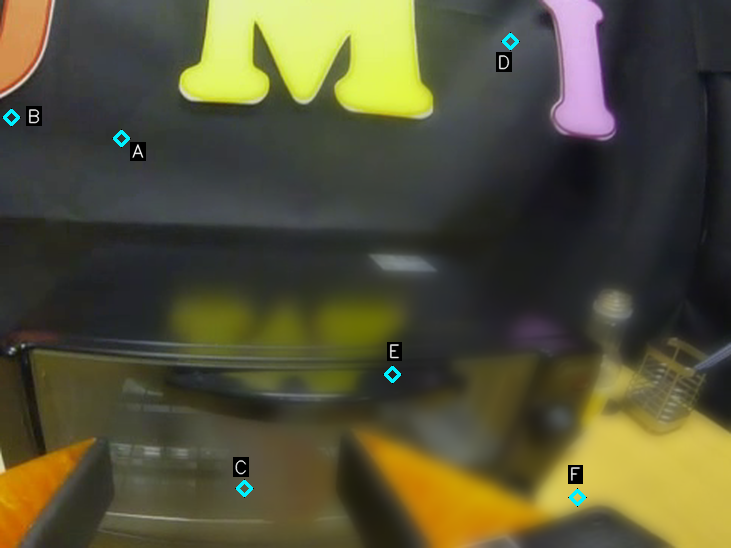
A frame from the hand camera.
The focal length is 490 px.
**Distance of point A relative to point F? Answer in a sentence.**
It comes to 66.4 centimeters.

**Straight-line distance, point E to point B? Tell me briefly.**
Roughly 54.6 centimeters in a straight line.

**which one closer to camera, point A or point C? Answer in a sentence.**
It's point C.

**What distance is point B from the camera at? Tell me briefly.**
Roughly 43.3 centimeters from the viewpoint.

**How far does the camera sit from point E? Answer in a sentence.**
Point E sits about 21.8 centimeters away.

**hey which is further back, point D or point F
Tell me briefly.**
Point D.

